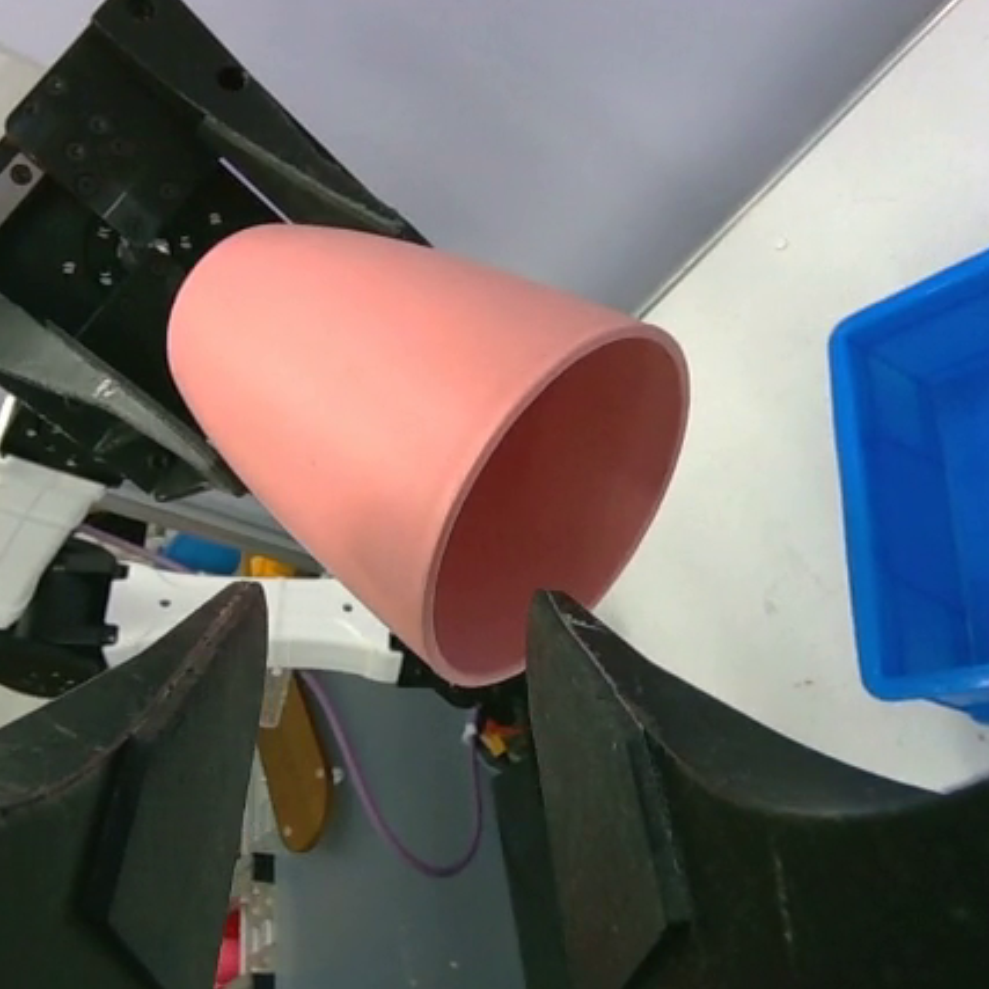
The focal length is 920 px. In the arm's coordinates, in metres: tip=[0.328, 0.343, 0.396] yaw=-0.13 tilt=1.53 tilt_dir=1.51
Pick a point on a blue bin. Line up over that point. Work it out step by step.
Blue bin: pixel (985, 425)
Where the gripper would land: right of the picture
Error right in the picture ≈ -0.016 m
Error up in the picture ≈ 0.231 m
Picture right, in the arm's axes = (cos(yaw), sin(yaw)) = (cos(-0.13), sin(-0.13)) = (0.992, -0.130)
Picture up, in the arm's axes = (-sin(yaw), cos(yaw)) = (0.130, 0.992)
Move = error right × picture right + error up × picture up = -0.016 × (0.992, -0.130) + 0.231 × (0.130, 0.992) = (0.014, 0.231) m
Target = tip + move = (0.328, 0.343) + (0.014, 0.231) = (0.342, 0.574) m
Distance to move = √(0.014² + 0.231²) = 0.231 m
Lined up before moving (within 0.02 m)? 0.231 ≥ 0.02, so no
